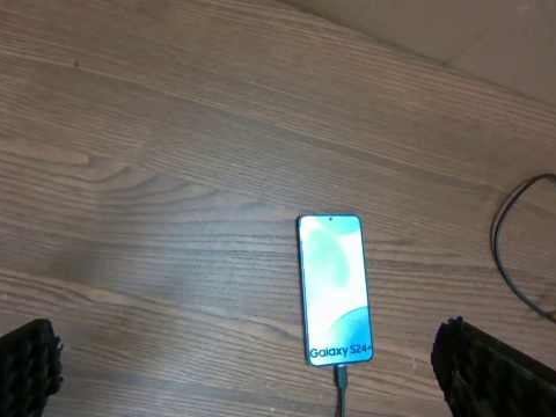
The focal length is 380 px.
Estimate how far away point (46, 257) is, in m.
0.347
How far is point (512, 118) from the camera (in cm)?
52.6
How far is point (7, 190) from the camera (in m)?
0.349
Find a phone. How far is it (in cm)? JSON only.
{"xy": [329, 232], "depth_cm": 41.3}
